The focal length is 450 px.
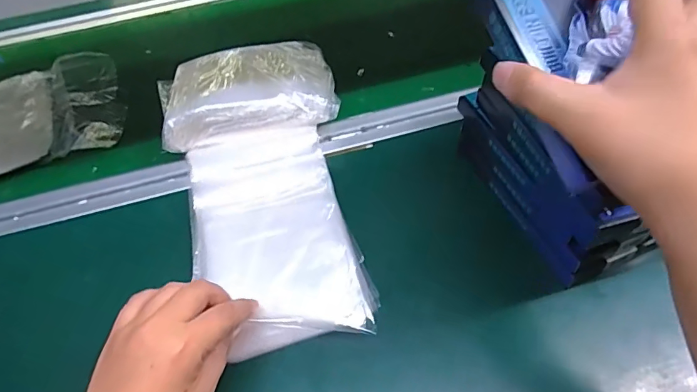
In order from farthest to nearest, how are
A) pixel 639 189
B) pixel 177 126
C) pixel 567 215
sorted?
pixel 177 126 → pixel 567 215 → pixel 639 189

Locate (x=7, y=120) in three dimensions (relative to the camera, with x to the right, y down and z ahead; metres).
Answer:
(-0.364, -0.080, 0.484)

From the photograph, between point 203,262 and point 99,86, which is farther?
point 99,86

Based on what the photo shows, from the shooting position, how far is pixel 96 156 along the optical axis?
1.594 ft

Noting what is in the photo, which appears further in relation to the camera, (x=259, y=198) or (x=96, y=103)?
(x=96, y=103)

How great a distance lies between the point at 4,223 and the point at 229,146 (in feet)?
0.77

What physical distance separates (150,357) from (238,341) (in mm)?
85

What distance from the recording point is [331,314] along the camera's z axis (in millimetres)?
347

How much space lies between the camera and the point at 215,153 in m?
0.45

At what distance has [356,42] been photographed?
1.953 feet

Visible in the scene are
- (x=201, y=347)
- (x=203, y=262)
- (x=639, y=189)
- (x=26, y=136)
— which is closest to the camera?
(x=639, y=189)

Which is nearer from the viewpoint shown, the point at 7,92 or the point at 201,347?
the point at 201,347

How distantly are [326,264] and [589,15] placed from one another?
24.8 cm

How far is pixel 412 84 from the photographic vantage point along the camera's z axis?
0.51m

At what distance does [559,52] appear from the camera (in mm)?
247

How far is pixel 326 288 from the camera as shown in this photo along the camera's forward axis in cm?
35.9

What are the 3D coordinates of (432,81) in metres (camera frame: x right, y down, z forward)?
(0.094, -0.128, 0.507)

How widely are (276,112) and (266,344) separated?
0.713 feet

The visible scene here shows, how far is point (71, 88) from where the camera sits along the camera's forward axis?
1.787ft

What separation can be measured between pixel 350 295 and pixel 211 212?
146 mm

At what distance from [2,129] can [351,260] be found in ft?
1.32

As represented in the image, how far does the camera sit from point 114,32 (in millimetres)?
623

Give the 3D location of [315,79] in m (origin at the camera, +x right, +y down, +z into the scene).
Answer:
(-0.034, -0.120, 0.470)
